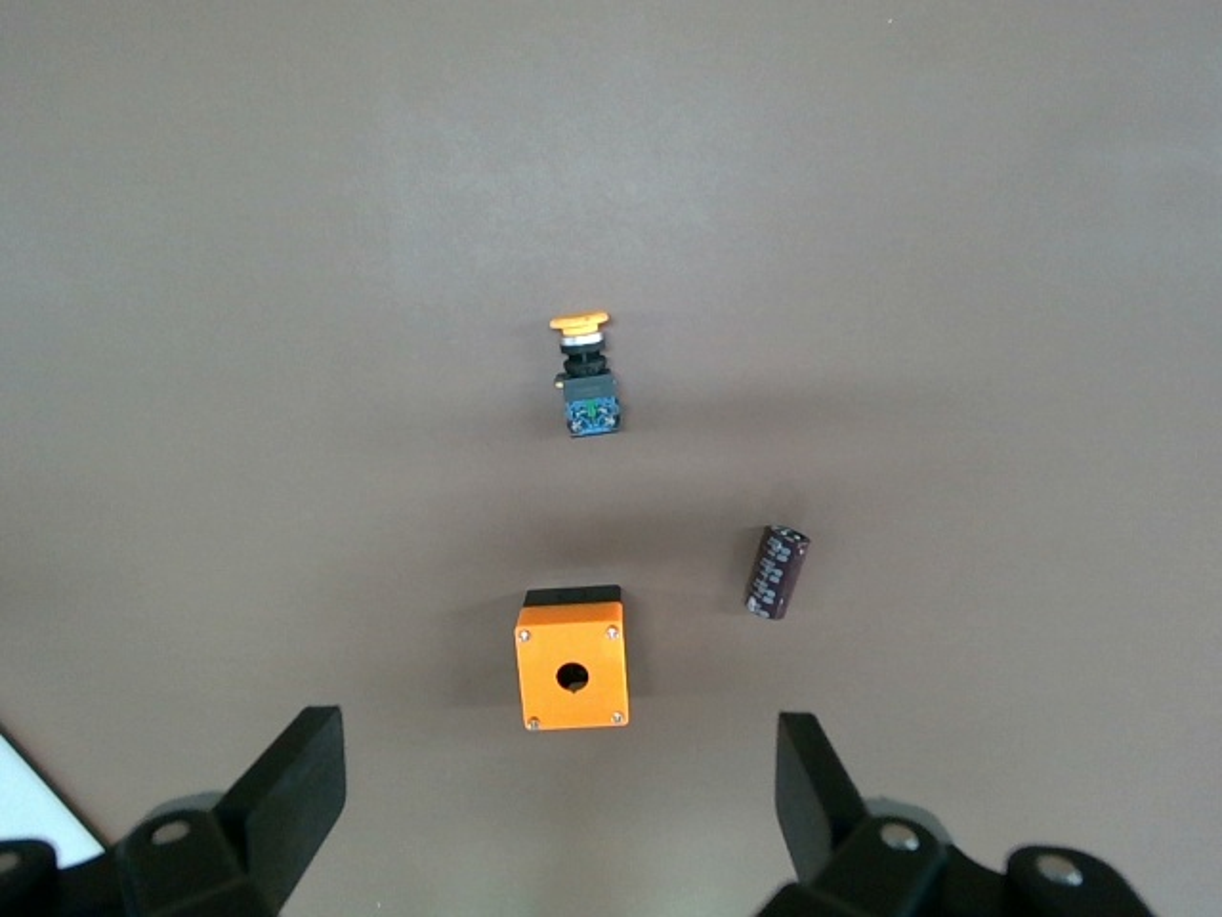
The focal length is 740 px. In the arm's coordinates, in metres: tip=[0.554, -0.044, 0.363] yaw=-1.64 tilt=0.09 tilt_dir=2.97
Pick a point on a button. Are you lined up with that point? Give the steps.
Button: pixel (583, 373)
Going straight down, the gripper lands at: (599, 442)
Gap right in the image ≈ -0.010 m
Gap up in the image ≈ 0.050 m
Image right, in the arm's axes = (cos(yaw), sin(yaw)) = (cos(-1.64), sin(-1.64)) = (-0.069, -0.998)
Image up, in the arm's axes = (-sin(yaw), cos(yaw)) = (0.998, -0.069)
Move = gap right × image right + gap up × image up = -0.010 × (-0.069, -0.998) + 0.050 × (0.998, -0.069) = (0.051, 0.007) m
New position = tip + move = (0.554, -0.044) + (0.051, 0.007) = (0.605, -0.037) m
Distance to move = √(0.051² + 0.007²) = 0.051 m
Lined up (within 0.02 m)? 0.051 ≥ 0.02, so no
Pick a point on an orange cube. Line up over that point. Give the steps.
Orange cube: pixel (571, 661)
Going straight down, the gripper lands at: (599, 442)
Gap right in the image ≈ -0.019 m
Gap up in the image ≈ -0.139 m
Image right, in the arm's axes = (cos(yaw), sin(yaw)) = (cos(-1.64), sin(-1.64)) = (-0.069, -0.998)
Image up, in the arm's axes = (-sin(yaw), cos(yaw)) = (0.998, -0.069)
Move = gap right × image right + gap up × image up = -0.019 × (-0.069, -0.998) + (-0.139) × (0.998, -0.069) = (-0.137, 0.029) m
New position = tip + move = (0.554, -0.044) + (-0.137, 0.029) = (0.417, -0.015) m
Distance to move = √((-0.137)² + 0.029²) = 0.140 m
Lined up before moving (within 0.02 m)? 0.140 ≥ 0.02, so no
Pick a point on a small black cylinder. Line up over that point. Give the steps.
Small black cylinder: pixel (774, 570)
Going straight down, the gripper lands at: (599, 442)
Gap right in the image ≈ 0.121 m
Gap up in the image ≈ -0.088 m
Image right, in the arm's axes = (cos(yaw), sin(yaw)) = (cos(-1.64), sin(-1.64)) = (-0.069, -0.998)
Image up, in the arm's axes = (-sin(yaw), cos(yaw)) = (0.998, -0.069)
Move = gap right × image right + gap up × image up = 0.121 × (-0.069, -0.998) + (-0.088) × (0.998, -0.069) = (-0.096, -0.115) m
New position = tip + move = (0.554, -0.044) + (-0.096, -0.115) = (0.458, -0.159) m
Distance to move = √((-0.096)² + (-0.115)²) = 0.150 m
Lined up before moving (within 0.02 m)? 0.150 ≥ 0.02, so no
